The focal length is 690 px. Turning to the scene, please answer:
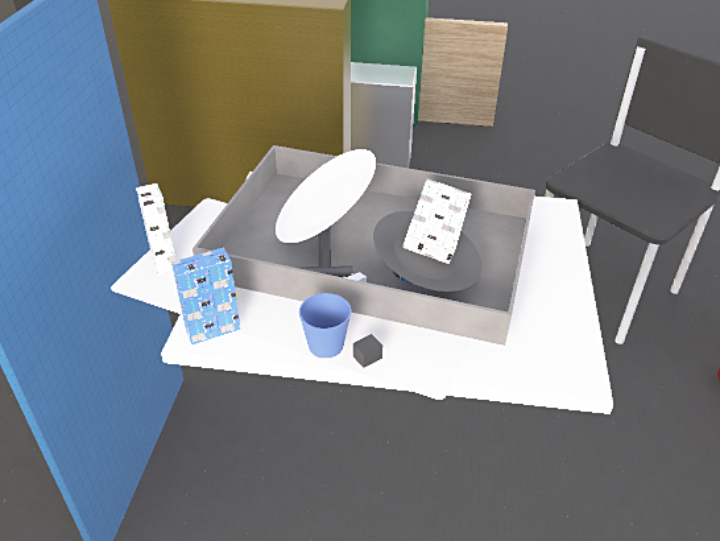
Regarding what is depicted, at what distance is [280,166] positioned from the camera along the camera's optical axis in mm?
1624

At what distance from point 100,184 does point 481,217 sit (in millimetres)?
848

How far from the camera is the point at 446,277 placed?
1.313m

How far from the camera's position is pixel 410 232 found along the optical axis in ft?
4.314

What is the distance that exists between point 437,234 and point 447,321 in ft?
0.608

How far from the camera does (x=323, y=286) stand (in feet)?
4.162

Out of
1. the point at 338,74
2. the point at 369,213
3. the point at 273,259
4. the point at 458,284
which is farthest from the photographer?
the point at 338,74

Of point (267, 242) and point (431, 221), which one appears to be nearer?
point (431, 221)

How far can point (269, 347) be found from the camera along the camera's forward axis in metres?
1.221

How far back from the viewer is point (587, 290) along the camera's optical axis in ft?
4.406

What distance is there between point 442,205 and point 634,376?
1235 mm

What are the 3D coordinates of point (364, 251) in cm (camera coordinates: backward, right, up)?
(-142.1, 1.0, 3.9)

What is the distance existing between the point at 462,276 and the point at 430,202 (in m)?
0.167

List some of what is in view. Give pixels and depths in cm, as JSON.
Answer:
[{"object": "block", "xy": [367, 351], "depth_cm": 116.8}, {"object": "box", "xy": [156, 227], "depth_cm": 129.5}, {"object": "cup", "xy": [325, 317], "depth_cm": 122.6}, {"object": "plate", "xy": [422, 264], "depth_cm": 132.1}]

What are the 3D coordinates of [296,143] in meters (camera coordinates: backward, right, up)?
(-2.667, -0.246, 0.491)

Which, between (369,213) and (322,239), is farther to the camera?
(369,213)

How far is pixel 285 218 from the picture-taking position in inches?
58.69

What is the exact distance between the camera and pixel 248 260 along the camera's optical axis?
128.3cm
